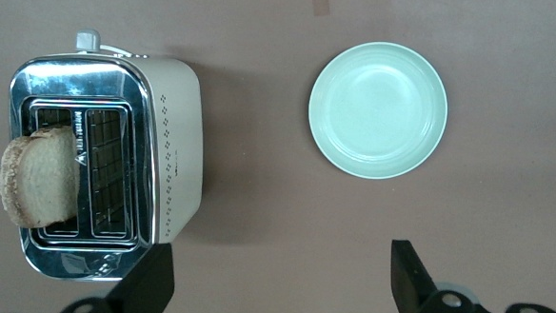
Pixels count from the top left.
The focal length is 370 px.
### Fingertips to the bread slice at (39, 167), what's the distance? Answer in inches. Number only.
12.7

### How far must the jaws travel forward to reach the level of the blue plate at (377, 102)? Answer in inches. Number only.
15.2

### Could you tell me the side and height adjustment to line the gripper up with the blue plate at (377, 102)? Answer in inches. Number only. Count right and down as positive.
4.4, -1.6

